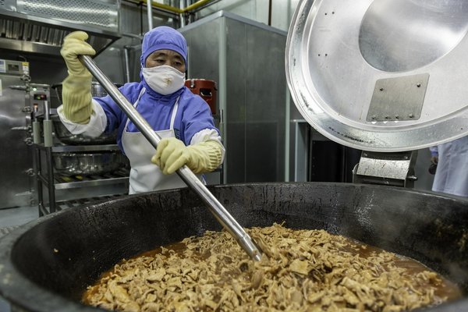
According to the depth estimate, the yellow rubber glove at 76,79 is 1.37 m from the camera.
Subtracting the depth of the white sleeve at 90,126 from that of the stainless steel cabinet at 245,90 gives 1.77 m.
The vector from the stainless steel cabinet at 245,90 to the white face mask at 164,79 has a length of 1.71 m.
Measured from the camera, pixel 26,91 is 3.35 m away.
